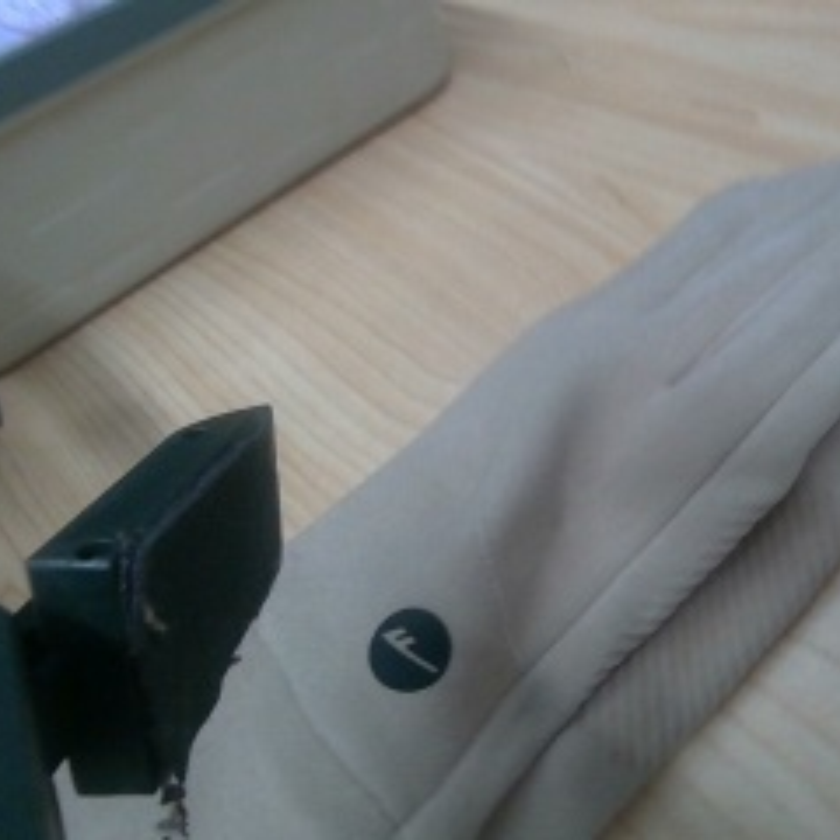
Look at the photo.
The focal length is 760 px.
Give me the width of the round black logo, please. (Unit: mm) 15
If you measured straight from the beige glove at (579, 491) to the round black logo at (414, 642) with a ruler, what would you get? (Unit: mm) 46
